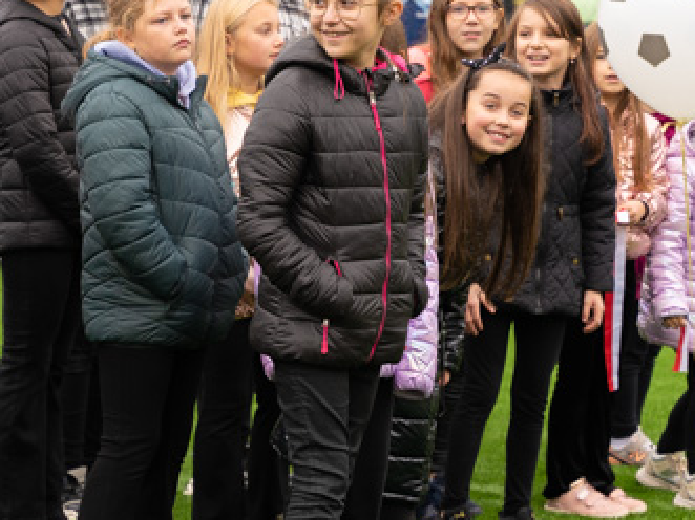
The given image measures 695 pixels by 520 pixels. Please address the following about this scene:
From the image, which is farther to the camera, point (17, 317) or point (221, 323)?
point (17, 317)

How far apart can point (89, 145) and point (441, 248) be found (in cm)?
112

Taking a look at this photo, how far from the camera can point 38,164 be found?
4.87m

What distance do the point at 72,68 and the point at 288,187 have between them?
1278 mm

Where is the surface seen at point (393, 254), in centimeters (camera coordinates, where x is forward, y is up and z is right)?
(402, 1, 10)

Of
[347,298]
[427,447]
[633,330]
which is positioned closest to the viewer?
[347,298]

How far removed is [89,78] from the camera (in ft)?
13.8

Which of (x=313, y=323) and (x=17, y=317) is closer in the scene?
(x=313, y=323)

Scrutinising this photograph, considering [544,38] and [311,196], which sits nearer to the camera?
[311,196]

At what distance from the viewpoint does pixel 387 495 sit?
4747mm

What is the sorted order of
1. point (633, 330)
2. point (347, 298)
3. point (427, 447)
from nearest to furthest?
point (347, 298)
point (427, 447)
point (633, 330)

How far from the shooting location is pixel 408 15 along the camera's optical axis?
10130 mm

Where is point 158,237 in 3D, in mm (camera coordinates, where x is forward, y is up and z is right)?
(4083, 51, -434)

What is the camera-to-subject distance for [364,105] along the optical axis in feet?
13.0

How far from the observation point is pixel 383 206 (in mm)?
3968

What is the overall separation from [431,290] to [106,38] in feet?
3.55

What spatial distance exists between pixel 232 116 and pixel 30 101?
0.58m

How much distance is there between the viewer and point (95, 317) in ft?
13.7

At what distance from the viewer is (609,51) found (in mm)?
4881

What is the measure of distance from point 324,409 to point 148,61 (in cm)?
92

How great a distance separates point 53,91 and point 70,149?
0.18 m

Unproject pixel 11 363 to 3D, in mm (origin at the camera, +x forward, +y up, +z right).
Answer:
(5079, -298, -964)

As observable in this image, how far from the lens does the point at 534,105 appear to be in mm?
4910
